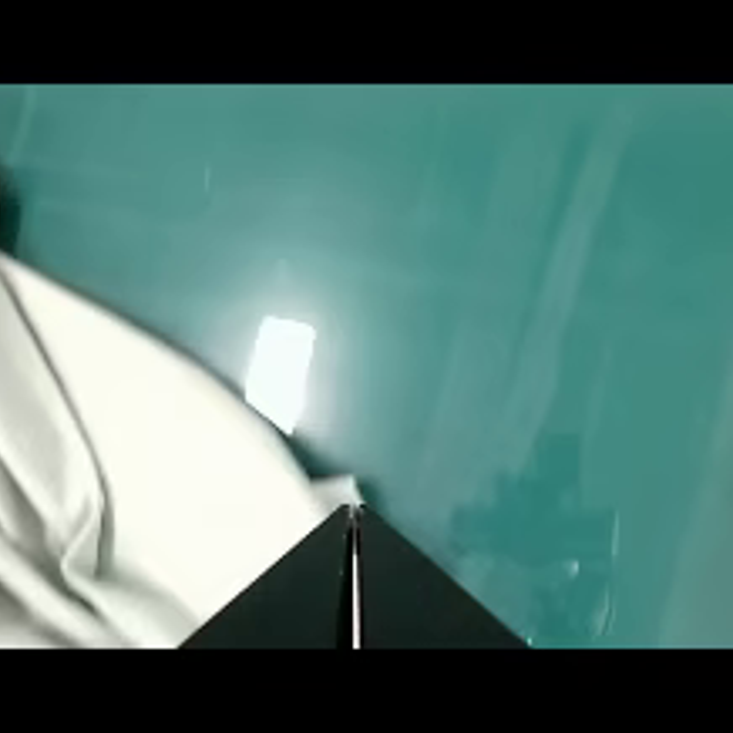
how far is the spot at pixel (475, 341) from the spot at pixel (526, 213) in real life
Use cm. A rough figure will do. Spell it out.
seven centimetres
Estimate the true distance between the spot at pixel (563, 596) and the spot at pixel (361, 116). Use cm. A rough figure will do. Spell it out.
twenty-six centimetres
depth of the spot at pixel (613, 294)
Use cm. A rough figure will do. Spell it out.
thirty-seven centimetres
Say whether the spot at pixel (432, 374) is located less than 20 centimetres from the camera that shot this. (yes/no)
no
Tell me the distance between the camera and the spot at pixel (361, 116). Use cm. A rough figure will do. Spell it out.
forty-one centimetres
